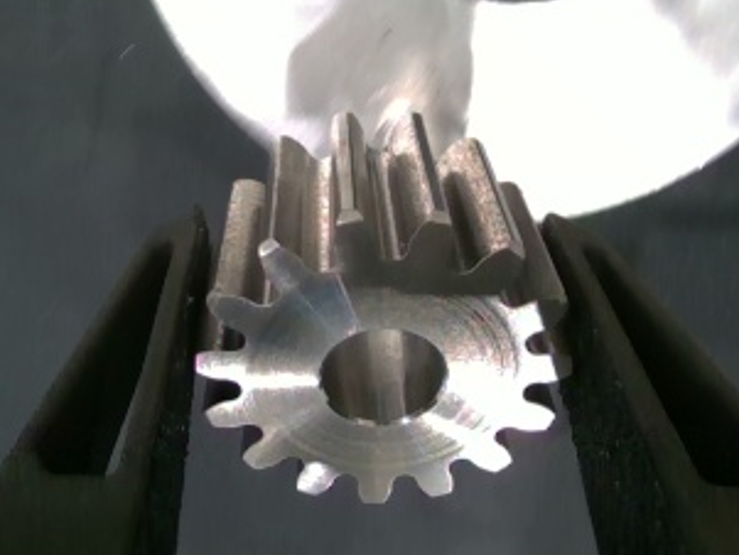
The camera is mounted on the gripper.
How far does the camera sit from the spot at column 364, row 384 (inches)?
4.3
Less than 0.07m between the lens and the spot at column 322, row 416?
no
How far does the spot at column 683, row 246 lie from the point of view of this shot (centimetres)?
18.4
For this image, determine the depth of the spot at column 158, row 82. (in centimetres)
15.5
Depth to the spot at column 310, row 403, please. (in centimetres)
10.6
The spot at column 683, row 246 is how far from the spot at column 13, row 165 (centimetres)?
14.8
